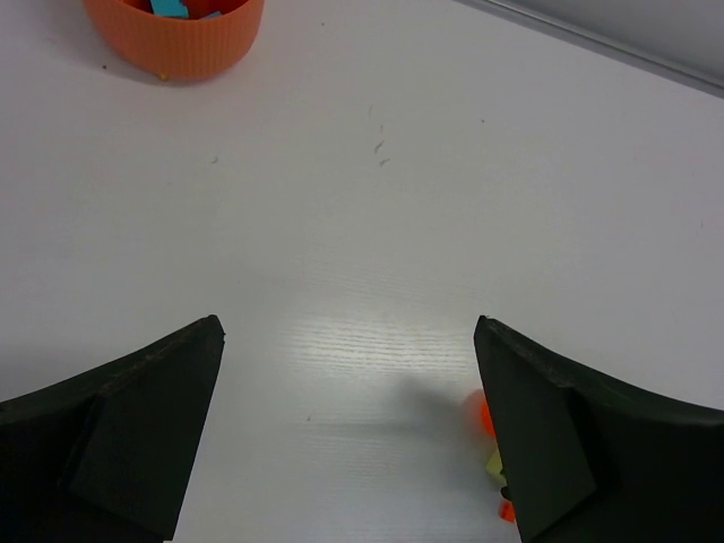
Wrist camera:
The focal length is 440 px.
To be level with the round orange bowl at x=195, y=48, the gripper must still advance 27.7 centimetres.
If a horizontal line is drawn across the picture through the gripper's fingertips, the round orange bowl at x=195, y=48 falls above it.
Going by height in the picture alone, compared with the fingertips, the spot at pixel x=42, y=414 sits lower.
